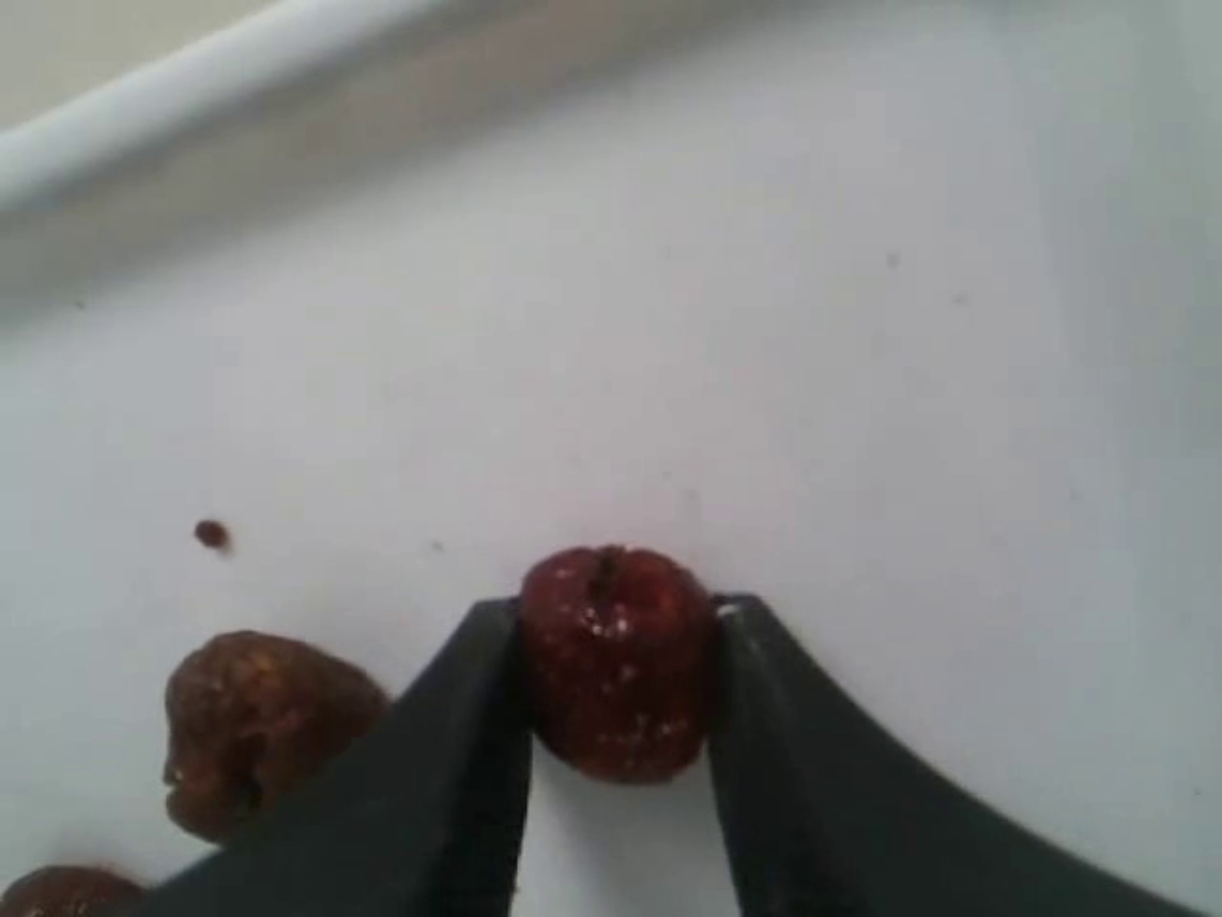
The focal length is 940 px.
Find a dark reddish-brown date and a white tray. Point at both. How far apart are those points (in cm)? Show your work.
Dark reddish-brown date: at (617, 621), depth ≈ 10.4 cm
White tray: at (821, 300), depth ≈ 10.7 cm
Offset across the image ≈ 4.3 cm
Depth offset = 10.7 - 10.4 = 0.3 cm
Distance = √(offset across the image² + depth offset²) = √(4.3² + 0.3²) = 4.3 cm
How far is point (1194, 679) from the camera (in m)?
0.115
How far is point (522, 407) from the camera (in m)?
0.117
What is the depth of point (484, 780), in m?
0.087
